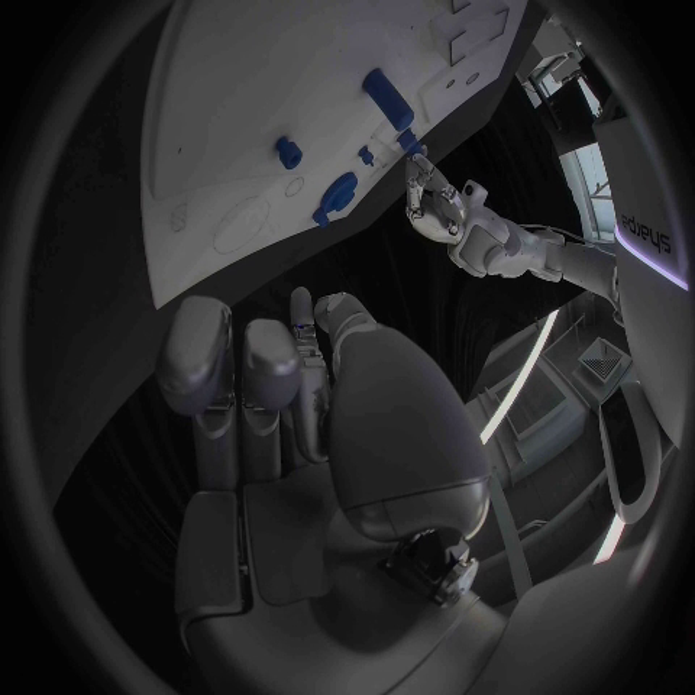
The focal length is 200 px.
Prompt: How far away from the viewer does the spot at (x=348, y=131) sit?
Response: 14.1 cm.

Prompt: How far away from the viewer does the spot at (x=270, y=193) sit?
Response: 16.1 cm.

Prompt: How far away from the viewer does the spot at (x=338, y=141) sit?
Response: 14.5 cm.

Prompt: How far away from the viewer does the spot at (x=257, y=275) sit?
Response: 34.3 cm.

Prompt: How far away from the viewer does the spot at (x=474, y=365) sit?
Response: 122.7 cm.

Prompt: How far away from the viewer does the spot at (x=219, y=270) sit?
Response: 20.0 cm.

